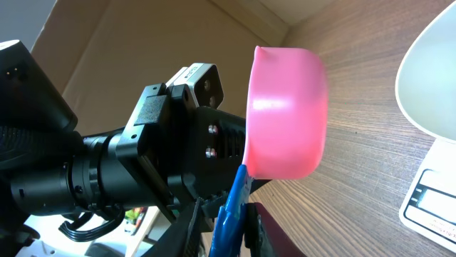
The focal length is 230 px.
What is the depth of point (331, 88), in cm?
48.1
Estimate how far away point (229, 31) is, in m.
0.86
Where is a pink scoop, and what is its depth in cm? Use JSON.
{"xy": [287, 100], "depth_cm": 10.2}
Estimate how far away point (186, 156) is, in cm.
13.9
